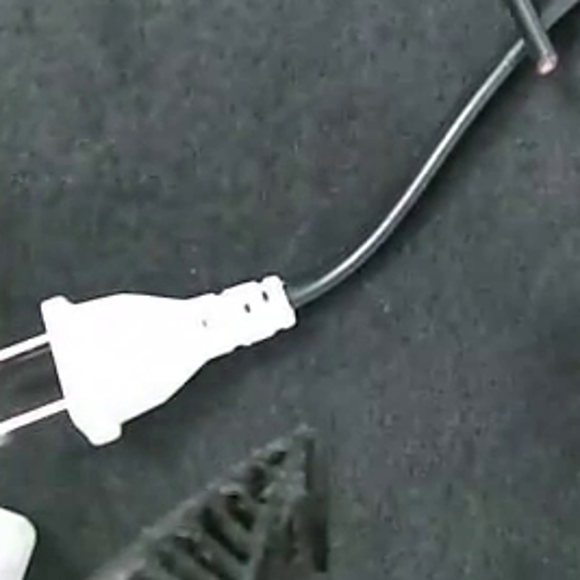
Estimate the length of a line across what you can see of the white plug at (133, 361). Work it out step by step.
Physical span ≈ 2.0 cm
Edge pixels: (127, 293), (139, 414)
Apparent span = √((139 - 127)² + (414 - 293)²) = 122 px
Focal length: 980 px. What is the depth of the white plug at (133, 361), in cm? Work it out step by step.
Depth = focal length × physical span / apparent span = 980 × 2.0 / 122 = 16.1 cm
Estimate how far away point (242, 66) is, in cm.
16.7
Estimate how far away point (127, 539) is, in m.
0.168
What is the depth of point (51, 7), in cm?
17.0
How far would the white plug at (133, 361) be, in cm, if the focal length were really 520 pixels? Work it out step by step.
Depth = focal length × physical span / apparent span = 520 × 2.0 / 122 = 8.5 cm
